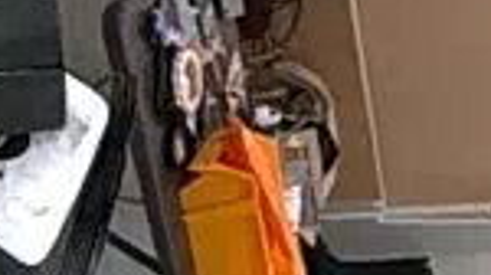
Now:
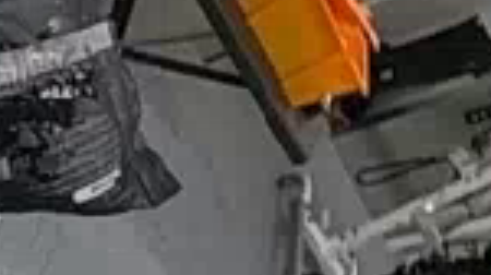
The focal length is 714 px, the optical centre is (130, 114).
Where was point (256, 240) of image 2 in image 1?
out of view
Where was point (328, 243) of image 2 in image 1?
out of view
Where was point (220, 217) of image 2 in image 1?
out of view
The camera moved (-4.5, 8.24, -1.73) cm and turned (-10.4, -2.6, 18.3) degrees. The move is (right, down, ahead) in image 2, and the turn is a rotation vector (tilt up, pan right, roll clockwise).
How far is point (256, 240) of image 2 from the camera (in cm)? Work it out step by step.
Match in image 1: out of view, so can't triangulate
Depth ≈ 306.2 cm
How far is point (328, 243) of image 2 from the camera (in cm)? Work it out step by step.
Match in image 1: out of view, so can't triangulate
Depth ≈ 346.7 cm
